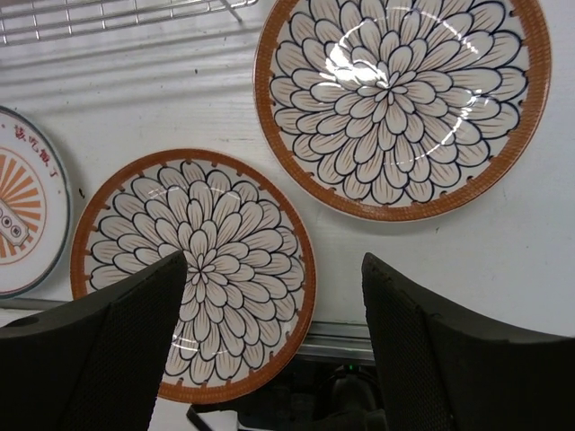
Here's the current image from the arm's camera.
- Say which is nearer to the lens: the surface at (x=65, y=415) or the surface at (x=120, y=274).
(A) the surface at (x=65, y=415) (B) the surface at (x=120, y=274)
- (A) the surface at (x=65, y=415)
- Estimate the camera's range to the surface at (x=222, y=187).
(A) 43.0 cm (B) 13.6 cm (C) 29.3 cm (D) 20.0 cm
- (C) 29.3 cm
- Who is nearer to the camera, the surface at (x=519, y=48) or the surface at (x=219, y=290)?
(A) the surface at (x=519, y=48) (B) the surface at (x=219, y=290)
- (A) the surface at (x=519, y=48)
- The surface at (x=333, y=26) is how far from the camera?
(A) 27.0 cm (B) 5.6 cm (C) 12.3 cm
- (A) 27.0 cm
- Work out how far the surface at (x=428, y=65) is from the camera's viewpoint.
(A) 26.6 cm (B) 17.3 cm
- (A) 26.6 cm
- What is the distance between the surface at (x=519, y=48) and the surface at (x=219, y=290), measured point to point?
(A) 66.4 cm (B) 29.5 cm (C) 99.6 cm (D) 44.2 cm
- (B) 29.5 cm
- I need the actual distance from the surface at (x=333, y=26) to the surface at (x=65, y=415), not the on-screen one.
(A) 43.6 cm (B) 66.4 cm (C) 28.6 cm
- (C) 28.6 cm
